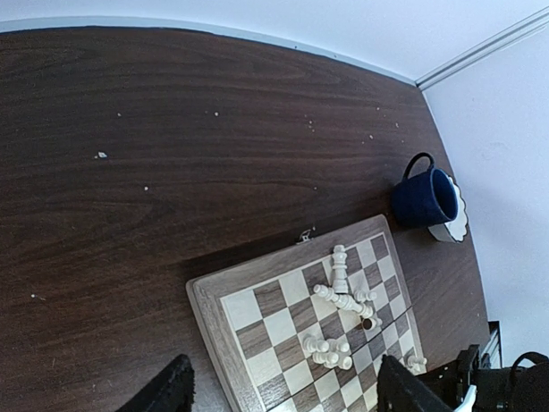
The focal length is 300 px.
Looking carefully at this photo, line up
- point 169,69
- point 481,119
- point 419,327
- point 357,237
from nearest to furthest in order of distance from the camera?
point 169,69 < point 357,237 < point 419,327 < point 481,119

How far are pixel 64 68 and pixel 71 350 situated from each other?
0.276m

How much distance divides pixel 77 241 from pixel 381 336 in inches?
14.11

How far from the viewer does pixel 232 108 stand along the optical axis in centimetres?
34.9

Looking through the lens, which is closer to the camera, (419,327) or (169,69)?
(169,69)

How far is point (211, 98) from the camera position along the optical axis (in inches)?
13.25

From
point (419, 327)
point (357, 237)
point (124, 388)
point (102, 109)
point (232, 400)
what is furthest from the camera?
point (419, 327)

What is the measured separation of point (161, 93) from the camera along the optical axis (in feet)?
0.994

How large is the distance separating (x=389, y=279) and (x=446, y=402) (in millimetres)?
182

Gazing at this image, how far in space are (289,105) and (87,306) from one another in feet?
1.124

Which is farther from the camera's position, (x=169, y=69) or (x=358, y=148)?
(x=358, y=148)

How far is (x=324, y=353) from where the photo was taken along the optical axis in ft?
0.945

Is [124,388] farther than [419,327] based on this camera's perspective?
No

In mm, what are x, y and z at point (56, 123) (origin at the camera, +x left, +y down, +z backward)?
(210, -81, -232)

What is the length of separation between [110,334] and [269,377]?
151mm

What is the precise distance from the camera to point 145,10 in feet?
1.032

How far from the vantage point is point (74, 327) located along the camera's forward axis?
0.200 metres

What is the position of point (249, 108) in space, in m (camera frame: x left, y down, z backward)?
(0.032, -0.122, -0.364)

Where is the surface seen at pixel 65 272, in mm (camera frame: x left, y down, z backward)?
(177, 54, -209)

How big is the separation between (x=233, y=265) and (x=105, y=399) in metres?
0.173

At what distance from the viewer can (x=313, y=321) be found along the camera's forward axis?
0.978 ft

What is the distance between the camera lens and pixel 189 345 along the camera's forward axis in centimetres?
24.9

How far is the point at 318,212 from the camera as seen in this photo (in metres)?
0.376
